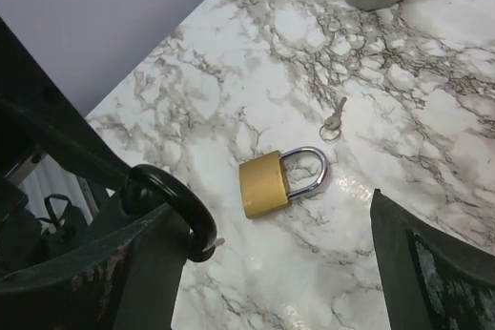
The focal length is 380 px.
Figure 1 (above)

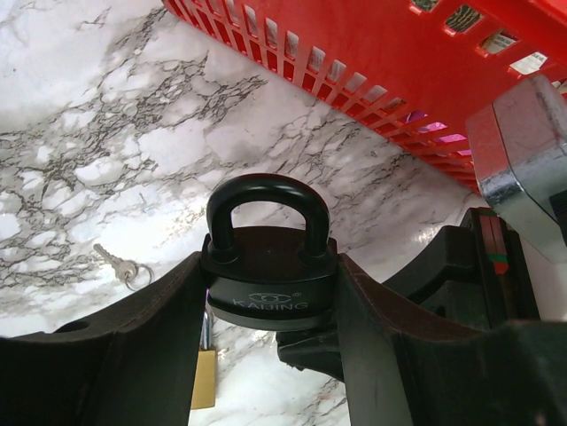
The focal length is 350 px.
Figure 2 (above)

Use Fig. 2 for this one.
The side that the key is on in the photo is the left.
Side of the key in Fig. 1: right.
